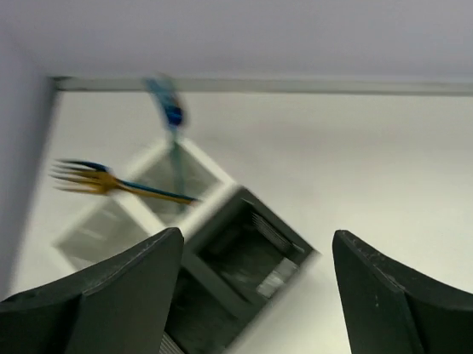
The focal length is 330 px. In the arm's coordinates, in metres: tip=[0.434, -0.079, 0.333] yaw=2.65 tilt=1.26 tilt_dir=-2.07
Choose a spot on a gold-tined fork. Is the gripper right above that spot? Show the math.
Gold-tined fork: at (89, 177)
Spot straight below the gripper: (259, 286)
Offset right in the picture ≈ -0.169 m
Offset up in the picture ≈ 0.097 m
Picture right, in the arm's axes = (cos(yaw), sin(yaw)) = (cos(2.65), sin(2.65)) = (-0.882, 0.472)
Picture up, in the arm's axes = (-sin(yaw), cos(yaw)) = (-0.472, -0.882)
Move = offset right * picture right + offset up * picture up = -0.169 * (-0.882, 0.472) + 0.097 * (-0.472, -0.882) = (0.103, -0.165) m
Target = tip + move = (0.434, -0.079) + (0.103, -0.165) = (0.537, -0.244) m
Length of the move = sqrt(0.103^2 + (-0.165)^2) = 0.195 m
Lined up (within 0.02 m)? 0.195 >= 0.02, so no
